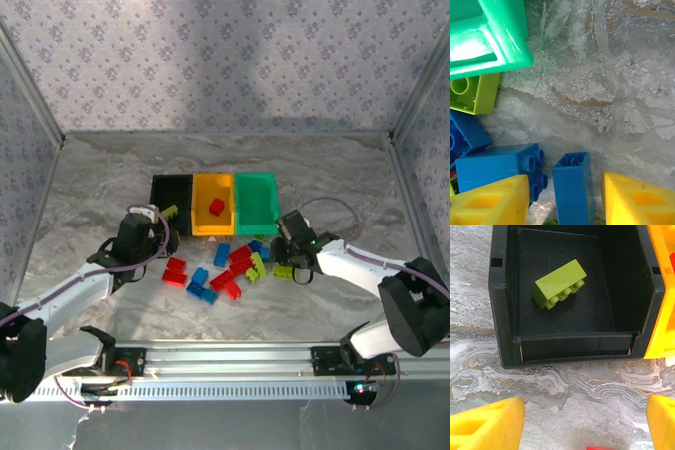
Measured sideways from the fingers, the position of the black bin at pixel (502, 315) is 52 mm to the left.
